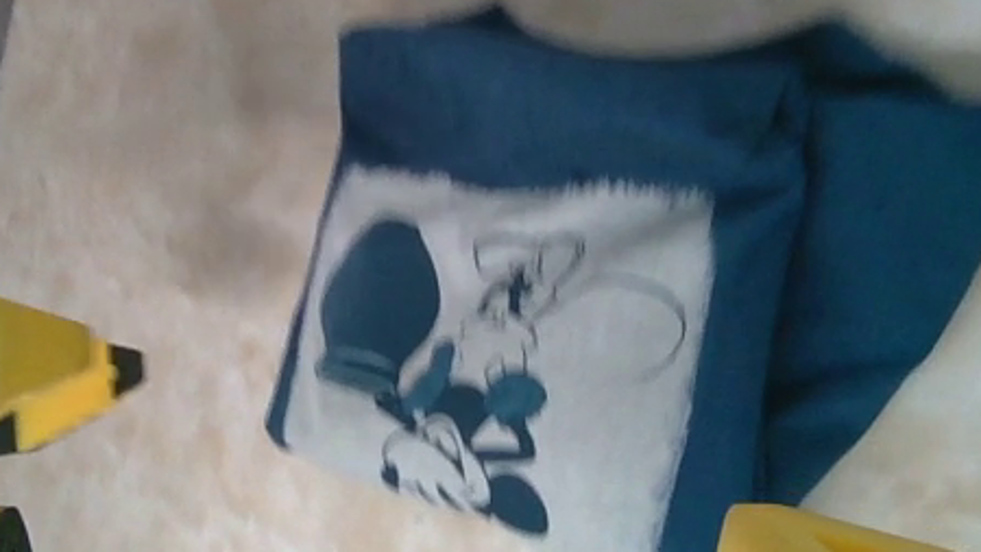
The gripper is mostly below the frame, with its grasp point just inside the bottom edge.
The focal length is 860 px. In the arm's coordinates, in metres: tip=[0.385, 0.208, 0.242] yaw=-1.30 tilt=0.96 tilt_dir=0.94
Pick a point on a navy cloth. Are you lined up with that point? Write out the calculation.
Navy cloth: at (522, 184)
Where the gripper would land if lowered vertically: (868, 471)
Gap right in the picture ≈ -0.104 m
Gap up in the picture ≈ 0.109 m
Picture right, in the arm's axes = (cos(yaw), sin(yaw)) = (cos(-1.30), sin(-1.30)) = (0.267, -0.964)
Picture up, in the arm's axes = (-sin(yaw), cos(yaw)) = (0.964, 0.267)
Move = gap right * picture right + gap up * picture up = -0.104 * (0.267, -0.964) + 0.109 * (0.964, 0.267) = (0.077, 0.129) m
Target = tip + move = (0.385, 0.208) + (0.077, 0.129) = (0.462, 0.337) m
Distance to move = sqrt(0.077^2 + 0.129^2) = 0.150 m
Lined up (within 0.02 m)? 0.150 >= 0.02, so no
